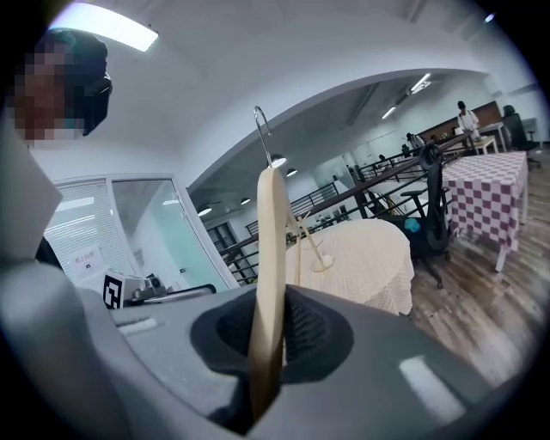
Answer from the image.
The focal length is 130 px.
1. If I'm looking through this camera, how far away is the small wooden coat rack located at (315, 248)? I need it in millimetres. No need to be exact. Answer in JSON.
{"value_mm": 793}
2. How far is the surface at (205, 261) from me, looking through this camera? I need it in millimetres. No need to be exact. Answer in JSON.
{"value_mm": 1816}
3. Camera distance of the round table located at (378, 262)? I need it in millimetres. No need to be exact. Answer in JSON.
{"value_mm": 541}
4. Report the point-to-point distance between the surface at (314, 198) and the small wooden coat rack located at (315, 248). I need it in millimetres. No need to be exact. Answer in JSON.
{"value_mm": 7318}
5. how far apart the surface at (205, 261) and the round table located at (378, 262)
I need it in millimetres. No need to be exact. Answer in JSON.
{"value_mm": 2099}
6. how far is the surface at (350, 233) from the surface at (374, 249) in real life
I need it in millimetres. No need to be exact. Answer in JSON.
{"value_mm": 329}
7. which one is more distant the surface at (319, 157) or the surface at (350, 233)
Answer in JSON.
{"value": "surface at (319, 157)"}
